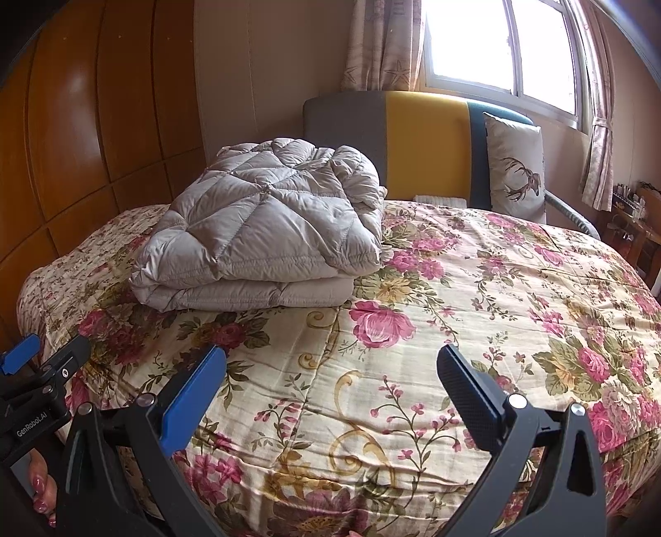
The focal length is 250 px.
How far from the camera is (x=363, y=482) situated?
11.4 centimetres

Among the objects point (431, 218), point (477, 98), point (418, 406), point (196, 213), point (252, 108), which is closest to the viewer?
point (418, 406)

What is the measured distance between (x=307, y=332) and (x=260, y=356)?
0.050 meters

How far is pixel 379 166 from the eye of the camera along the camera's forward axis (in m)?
1.001

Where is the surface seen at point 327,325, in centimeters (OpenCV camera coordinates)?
(-0.2, 4.5, 23.8)

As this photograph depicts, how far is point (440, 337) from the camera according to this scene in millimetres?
218

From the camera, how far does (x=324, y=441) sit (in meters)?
0.140

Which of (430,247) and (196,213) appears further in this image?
(430,247)

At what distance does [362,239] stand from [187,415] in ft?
0.626

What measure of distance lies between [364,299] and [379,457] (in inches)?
6.71

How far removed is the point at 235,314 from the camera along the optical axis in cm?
24.9

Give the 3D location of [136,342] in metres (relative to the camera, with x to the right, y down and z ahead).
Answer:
(-0.218, 0.073, 0.219)

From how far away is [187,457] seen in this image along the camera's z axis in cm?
12.4

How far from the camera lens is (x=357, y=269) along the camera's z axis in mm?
220

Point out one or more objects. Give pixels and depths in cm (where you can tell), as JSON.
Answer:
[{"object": "deer-print pillow", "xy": [517, 169], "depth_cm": 75.1}, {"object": "cluttered wooden shelf", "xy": [636, 215]}, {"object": "window", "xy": [496, 50]}, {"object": "bedspread", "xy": [496, 289], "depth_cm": 26.9}]

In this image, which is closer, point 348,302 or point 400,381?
point 400,381

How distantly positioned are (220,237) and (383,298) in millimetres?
178

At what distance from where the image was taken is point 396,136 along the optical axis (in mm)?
935
